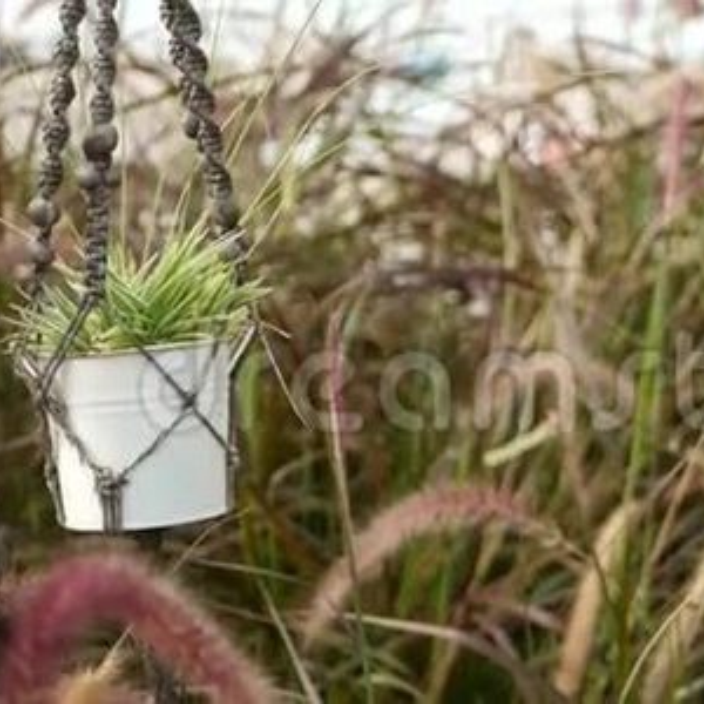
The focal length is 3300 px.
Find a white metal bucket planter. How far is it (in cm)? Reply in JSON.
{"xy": [141, 437], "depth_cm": 219.1}
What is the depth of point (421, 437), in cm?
302.0
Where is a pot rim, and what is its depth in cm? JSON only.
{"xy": [146, 348], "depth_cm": 218.3}
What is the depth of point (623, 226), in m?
3.244
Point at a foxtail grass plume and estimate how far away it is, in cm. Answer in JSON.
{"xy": [402, 533], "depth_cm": 226.4}
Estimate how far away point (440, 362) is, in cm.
321.4
